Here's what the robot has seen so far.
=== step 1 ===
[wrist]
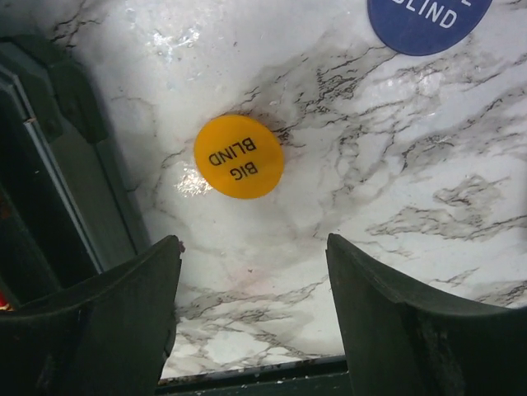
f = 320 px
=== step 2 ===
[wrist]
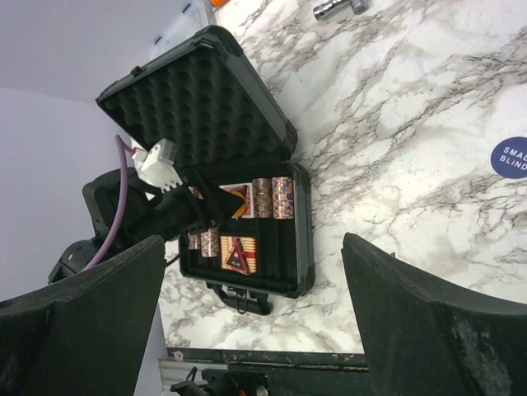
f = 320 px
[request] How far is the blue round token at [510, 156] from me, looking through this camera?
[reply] Roughly 368 mm.
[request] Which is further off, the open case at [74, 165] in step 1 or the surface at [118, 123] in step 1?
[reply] The surface at [118, 123] in step 1.
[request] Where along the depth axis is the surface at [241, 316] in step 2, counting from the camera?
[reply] Roughly 663 mm.
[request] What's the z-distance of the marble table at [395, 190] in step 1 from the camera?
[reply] Roughly 177 mm.
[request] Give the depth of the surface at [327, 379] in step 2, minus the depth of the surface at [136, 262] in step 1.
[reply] 430 mm.
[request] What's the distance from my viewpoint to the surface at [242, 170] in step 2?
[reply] Roughly 575 mm.
